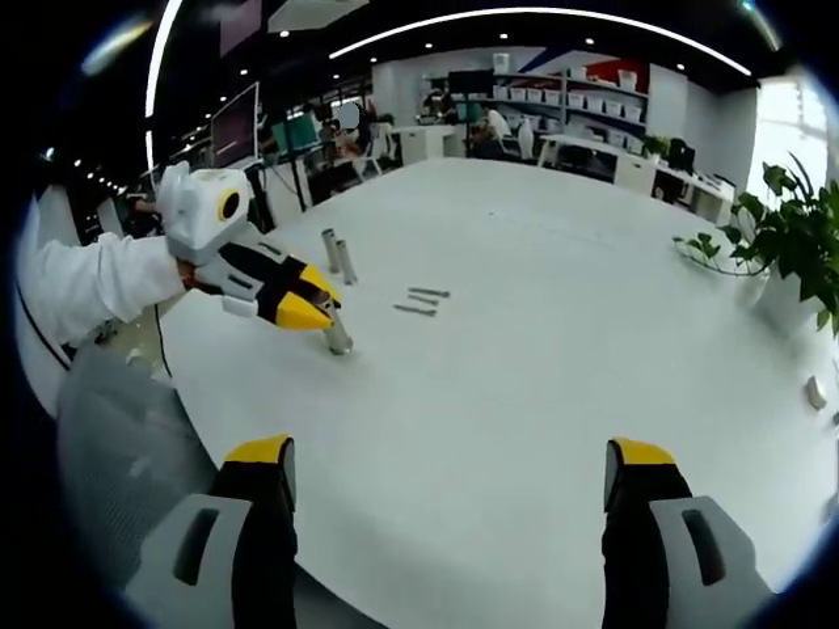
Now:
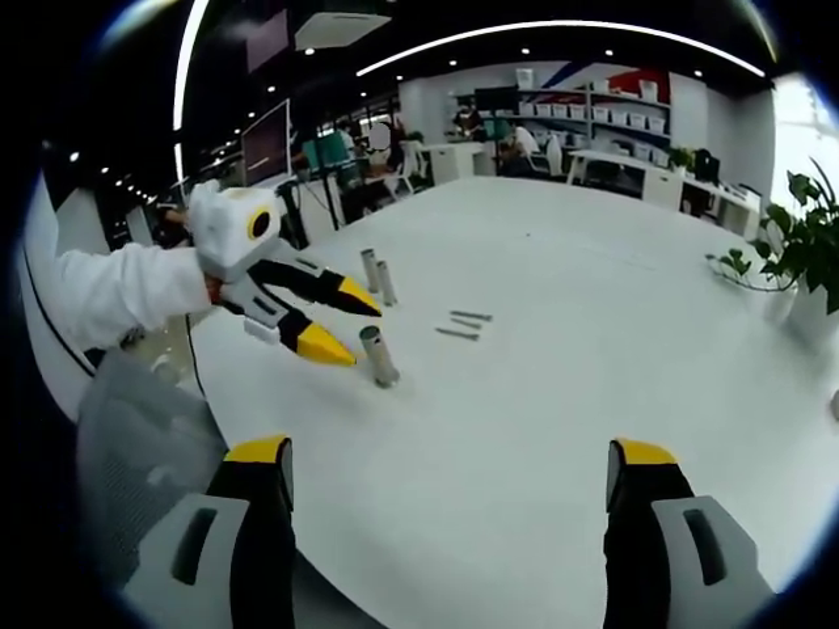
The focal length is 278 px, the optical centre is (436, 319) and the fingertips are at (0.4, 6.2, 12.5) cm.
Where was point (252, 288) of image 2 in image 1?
[225, 267]
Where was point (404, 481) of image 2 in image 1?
[367, 457]
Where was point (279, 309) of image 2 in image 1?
[255, 283]
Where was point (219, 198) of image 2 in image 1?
[190, 180]
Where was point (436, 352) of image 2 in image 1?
[395, 328]
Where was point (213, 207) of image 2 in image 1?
[183, 190]
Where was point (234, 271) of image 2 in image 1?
[204, 253]
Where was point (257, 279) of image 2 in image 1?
[228, 259]
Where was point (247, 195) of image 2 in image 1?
[217, 177]
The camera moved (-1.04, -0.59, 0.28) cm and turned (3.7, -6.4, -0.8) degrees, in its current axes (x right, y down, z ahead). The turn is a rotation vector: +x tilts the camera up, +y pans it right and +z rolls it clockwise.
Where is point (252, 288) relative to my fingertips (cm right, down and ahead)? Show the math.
Match in image 1: (225, 267)
Lens distortion: too large to triangulate
Depth by eye ~ 19.1 cm
Right of the camera ~ -15.1 cm
Down from the camera ~ -2.5 cm
Offset = (right, down, depth) - fingertips = (-15.1, -2.5, 19.1) - (0.4, 6.2, 12.5) = (-15.5, -8.7, 6.6) cm
Is that point where the fingertips would close? no
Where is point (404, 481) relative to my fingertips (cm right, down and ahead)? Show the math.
Match in image 1: (367, 457)
Lens distortion: too large to triangulate
Depth by eye ~ 18.8 cm
Right of the camera ~ -2.5 cm
Down from the camera ~ 12.5 cm
Offset = (right, down, depth) - fingertips = (-2.5, 12.5, 18.8) - (0.4, 6.2, 12.5) = (-2.9, 6.3, 6.3) cm
Is that point where the fingertips would close? no
